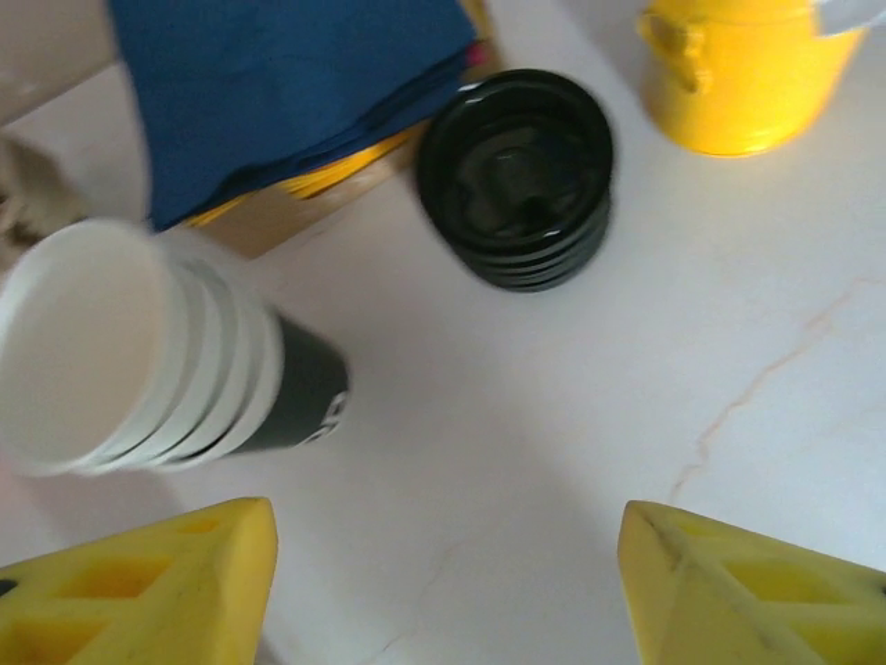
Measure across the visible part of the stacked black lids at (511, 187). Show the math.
True size ≈ 8.9 cm
Edge pixels: (451, 248), (597, 102)
Size in pixels = √((597 − 451)² + (248 − 102)²) = 206 px
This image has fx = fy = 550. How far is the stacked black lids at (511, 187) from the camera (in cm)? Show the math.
Depth = focal length × true size / size in pixels = 550 × 8.9 / 206 = 23.8 cm
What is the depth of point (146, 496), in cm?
35.5
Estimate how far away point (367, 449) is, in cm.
31.2
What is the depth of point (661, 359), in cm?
27.3
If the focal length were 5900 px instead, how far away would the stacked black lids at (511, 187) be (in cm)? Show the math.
Depth = focal length × true size / size in pixels = 5900 × 8.9 / 206 = 254.9 cm
